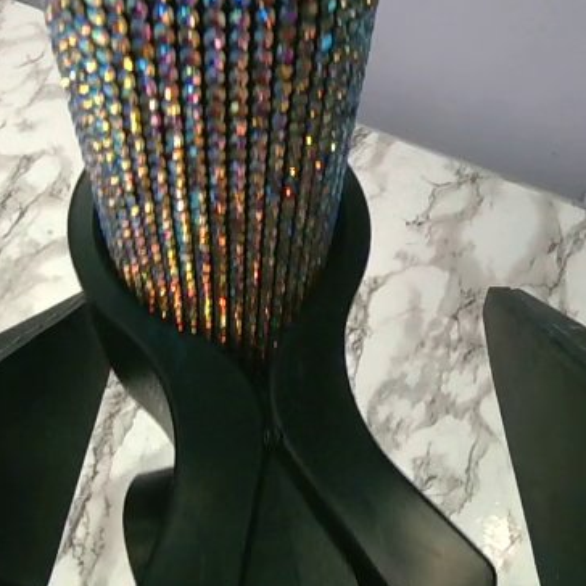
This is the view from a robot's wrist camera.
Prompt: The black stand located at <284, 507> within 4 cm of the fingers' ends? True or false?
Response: false

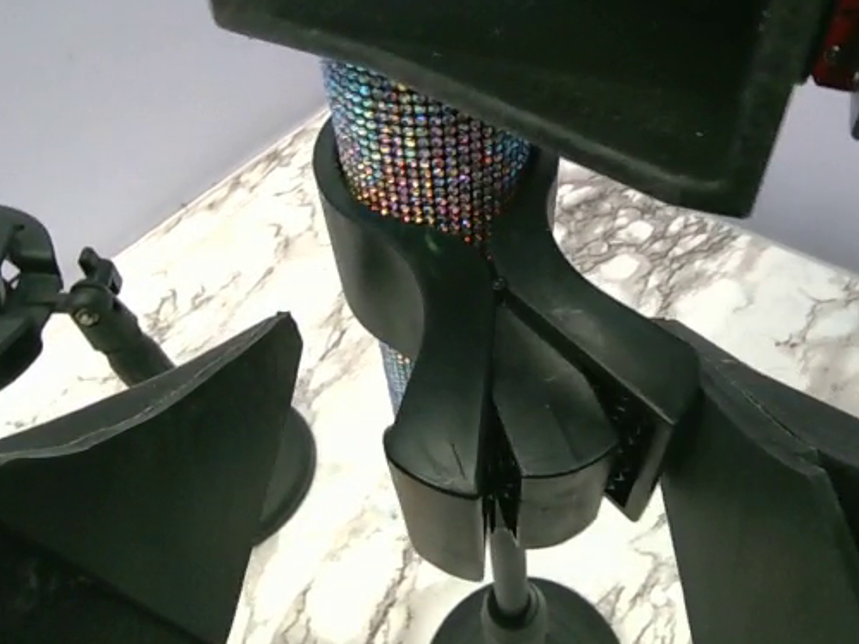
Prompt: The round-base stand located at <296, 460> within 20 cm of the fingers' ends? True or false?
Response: true

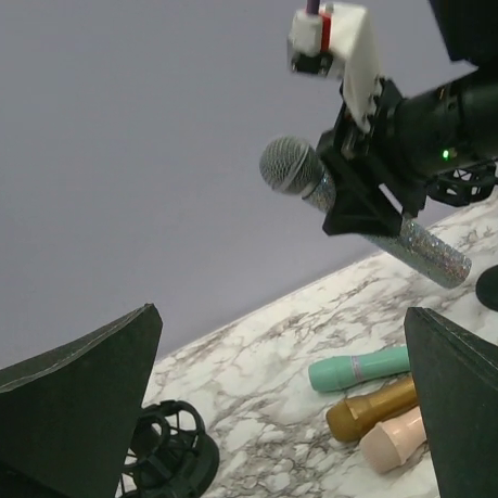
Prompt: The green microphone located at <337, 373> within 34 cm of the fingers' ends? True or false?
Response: false

